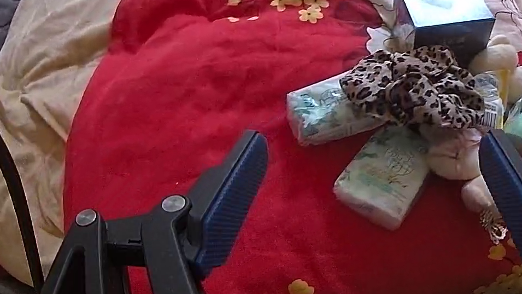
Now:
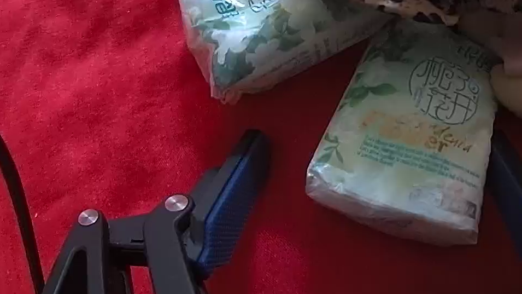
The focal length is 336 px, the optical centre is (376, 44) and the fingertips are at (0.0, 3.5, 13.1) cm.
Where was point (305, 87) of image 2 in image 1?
[339, 146]
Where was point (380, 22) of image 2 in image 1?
[377, 124]
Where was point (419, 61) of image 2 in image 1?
[391, 145]
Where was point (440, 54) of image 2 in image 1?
[402, 144]
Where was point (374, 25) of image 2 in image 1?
[374, 125]
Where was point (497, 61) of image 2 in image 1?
[428, 148]
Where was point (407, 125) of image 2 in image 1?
[379, 171]
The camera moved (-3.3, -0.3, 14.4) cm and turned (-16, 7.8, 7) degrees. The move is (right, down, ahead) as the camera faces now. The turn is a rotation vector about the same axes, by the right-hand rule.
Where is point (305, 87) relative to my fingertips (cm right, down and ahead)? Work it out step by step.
Match in image 1: (339, 146)
Lens distortion: too large to triangulate
Depth by eye ≈ 11.9 cm
Right of the camera = (x − centre x) × depth ÷ focal length = (305 − 376) × 11.9 ÷ 336 = -2.5 cm
Down from the camera = (y − centre y) × depth ÷ focal length = (87 − 44) × 11.9 ÷ 336 = 1.5 cm
From the fingertips = (right, down, depth) − fingertips = (-2.5, 1.5, 11.9) − (0.0, 3.5, 13.1) = (-2.5, -2.0, -1.2) cm
If I closed now, would that point be between the fingertips? no
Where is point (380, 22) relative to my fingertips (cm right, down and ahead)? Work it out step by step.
Match in image 1: (377, 124)
Lens distortion: small
With the camera's turn undone = (377, 124) rotated by (16, -7.8, -7) degrees = (335, 31)
Shift in x = 335 − 380 = -45 px
Pixels from centre = 335 − 376 = -41 px
Depth = (focal length × move right − pixels from centre × move ahead) ÷ shift = (336 × (-3.3) − (-41) × 14.4) ÷ (-45) = (-1108.8 − (-590.4)) ÷ (-45) = -518.4 ÷ (-45) = 11.5 cm
Right of the camera = (x − centre x) × depth ÷ focal length = (380 − 376) × 11.5 ÷ 336 = 0.1 cm
Down from the camera = (y − centre y) × depth ÷ focal length = (22 − 44) × 11.5 ÷ 336 = -0.8 cm
From the fingertips = (right, down, depth) − fingertips = (0.1, -0.8, 11.5) − (0.0, 3.5, 13.1) = (0.1, -4.3, -1.6) cm
If I closed now, would that point be between the fingertips? no
